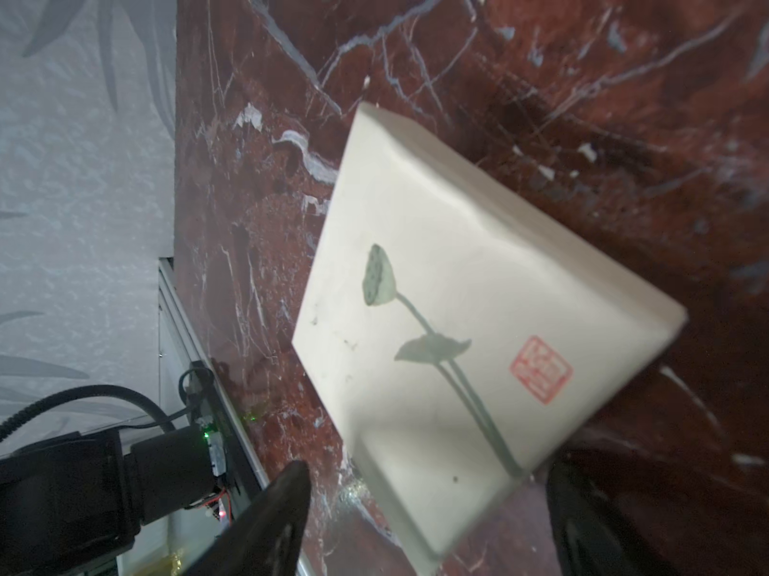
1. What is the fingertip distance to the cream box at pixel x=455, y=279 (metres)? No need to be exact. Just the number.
0.06
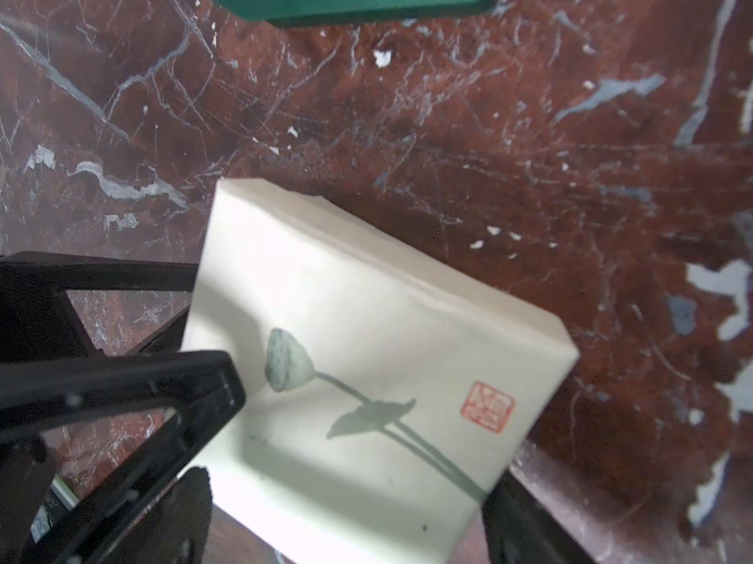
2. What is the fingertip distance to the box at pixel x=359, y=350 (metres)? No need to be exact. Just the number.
0.03
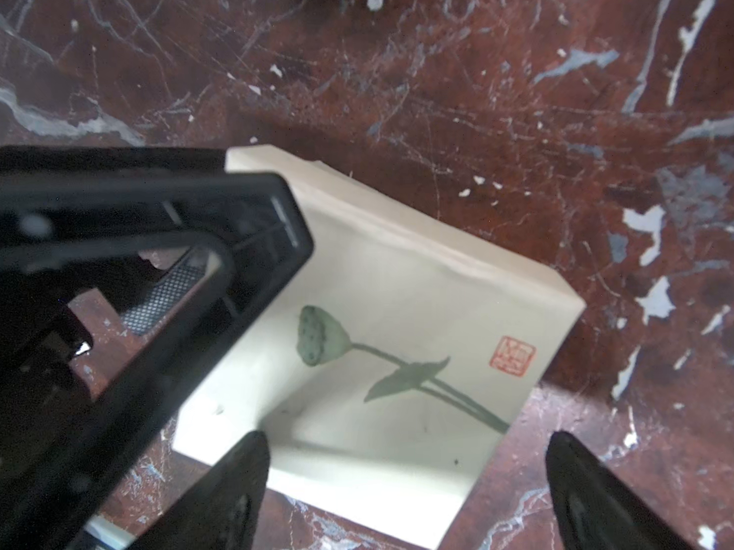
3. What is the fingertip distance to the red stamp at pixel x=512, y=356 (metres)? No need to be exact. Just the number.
0.04
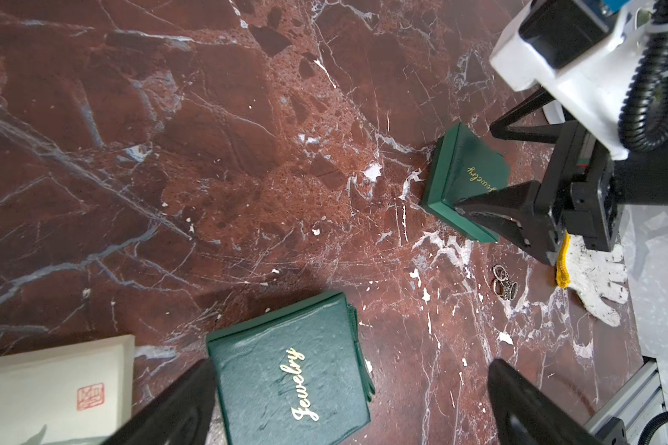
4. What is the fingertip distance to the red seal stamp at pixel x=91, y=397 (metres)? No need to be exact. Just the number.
0.12
